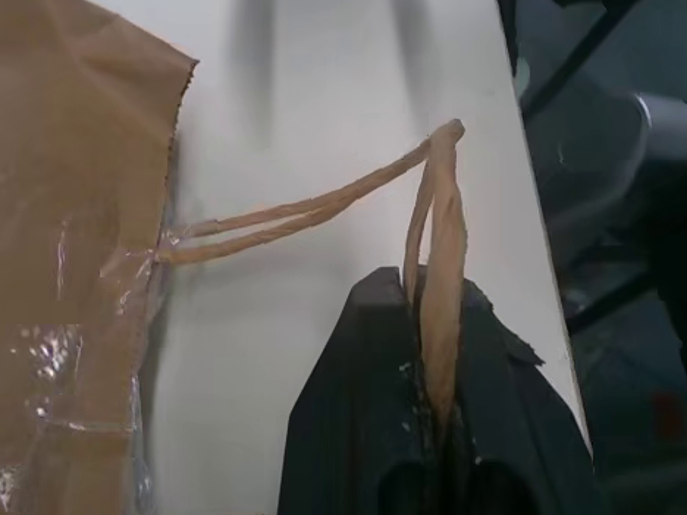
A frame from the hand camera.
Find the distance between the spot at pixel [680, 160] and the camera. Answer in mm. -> 367 millimetres.
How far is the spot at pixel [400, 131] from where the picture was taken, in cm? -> 19.9 centimetres.
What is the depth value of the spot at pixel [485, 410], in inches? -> 2.4 inches.
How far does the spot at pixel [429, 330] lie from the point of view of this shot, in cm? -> 7.2 centimetres.
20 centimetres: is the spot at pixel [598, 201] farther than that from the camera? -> Yes.
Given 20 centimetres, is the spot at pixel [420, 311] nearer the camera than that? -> Yes.
